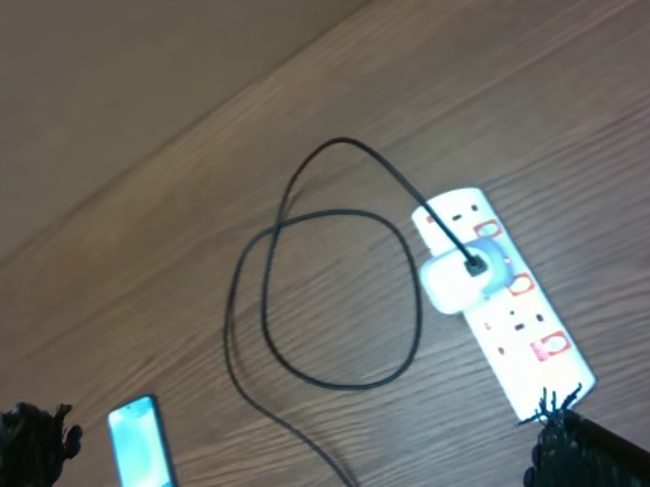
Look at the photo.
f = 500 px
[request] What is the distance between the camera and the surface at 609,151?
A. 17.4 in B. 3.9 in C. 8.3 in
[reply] A.
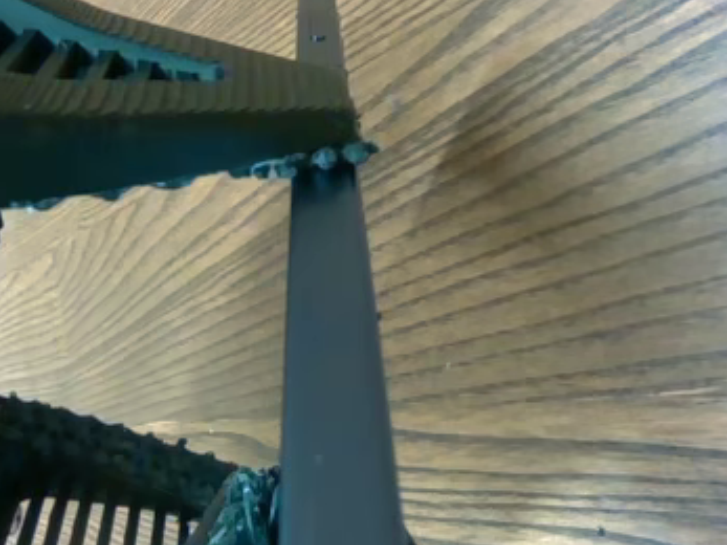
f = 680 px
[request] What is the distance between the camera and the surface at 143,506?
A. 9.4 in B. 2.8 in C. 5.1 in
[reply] C.
